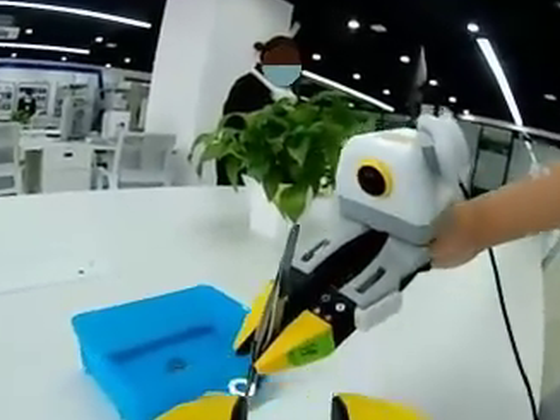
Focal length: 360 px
Operator: How far away does the surface at x=136, y=66 sit from the point where this was shot? Answer in centimeters.
Robot: I'd say 560.3 cm.
Operator: camera to the tweezers at pixel x=276, y=302 distance pls
Answer in centimeters.
Robot: I'd estimate 21.8 cm.
Operator: How far is the surface at x=136, y=45 beyond the surface at x=459, y=240 as seen from the camera? Answer in centimeters.
Robot: by 497.7 cm
Operator: Figure out the depth difference between the surface at x=238, y=242 and the closer surface at x=531, y=395
Answer in centimeters.
Robot: Roughly 44.3 cm.
Operator: Check if the surface at x=23, y=81 is closer to camera than the surface at x=59, y=371.
Robot: no
Operator: I need the actual distance from the tweezers at pixel x=276, y=302 to the surface at x=238, y=242, not the on-screen one. Answer in centimeters.
Robot: Looks like 53.6 cm.
